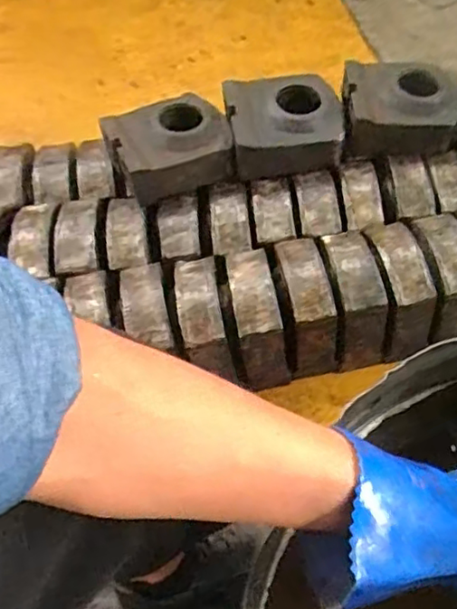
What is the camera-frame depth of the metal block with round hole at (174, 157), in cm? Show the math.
Edges: (119, 164), (230, 128)
Actual span across the view ≈ 18.9 cm
Apparent span = √((230 − 119)² + (164 − 128)²) = 117 px
Focal length ≈ 600 px
Depth = focal length × actual span ÷ apparent span = 600 × 18.9 ÷ 117 = 96.9 cm
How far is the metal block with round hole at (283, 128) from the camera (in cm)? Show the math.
Edges: (230, 126), (344, 126)
Actual span across the view ≈ 18.7 cm
Apparent span = 344 − 230 = 114 px
Depth = focal length × actual span ÷ apparent span = 600 × 18.7 ÷ 114 = 98.4 cm
